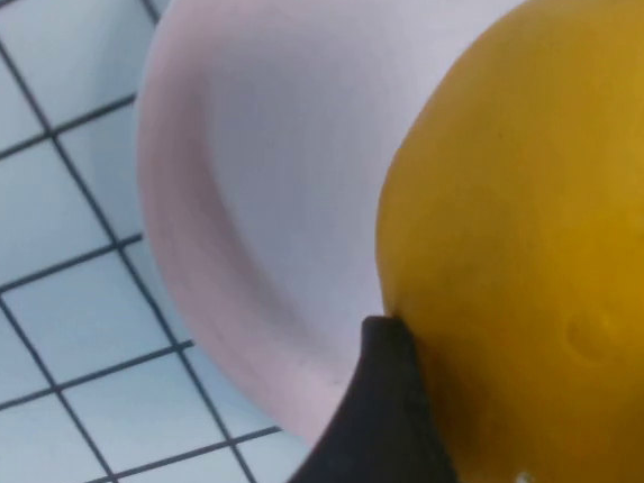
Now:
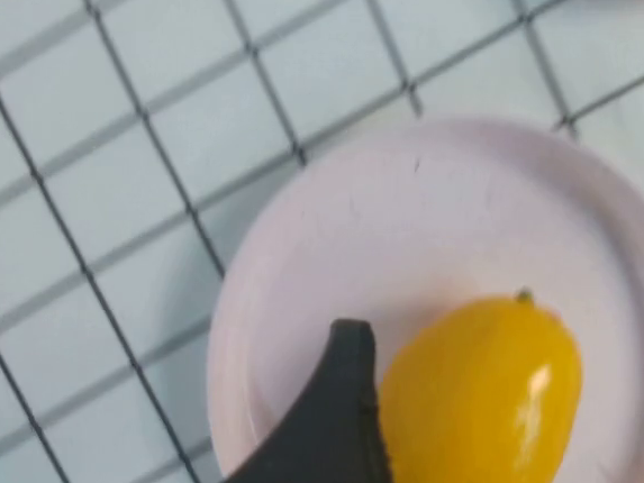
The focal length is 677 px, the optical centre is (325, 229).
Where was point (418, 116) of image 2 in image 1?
out of view
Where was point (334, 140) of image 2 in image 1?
out of view
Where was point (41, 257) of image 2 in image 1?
out of view
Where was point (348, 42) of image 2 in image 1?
out of view
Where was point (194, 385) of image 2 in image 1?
[130, 208]
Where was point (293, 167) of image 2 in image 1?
out of view
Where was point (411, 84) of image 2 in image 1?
out of view
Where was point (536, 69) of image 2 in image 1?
out of view
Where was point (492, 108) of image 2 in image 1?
out of view
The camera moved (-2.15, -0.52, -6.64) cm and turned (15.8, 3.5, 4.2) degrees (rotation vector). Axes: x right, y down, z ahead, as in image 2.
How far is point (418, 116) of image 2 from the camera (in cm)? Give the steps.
Match in image 1: out of view, so can't triangulate
Depth by eye ≈ 25.8 cm
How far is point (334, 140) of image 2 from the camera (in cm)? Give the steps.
Match in image 1: out of view, so can't triangulate
Depth by eye ≈ 26.2 cm
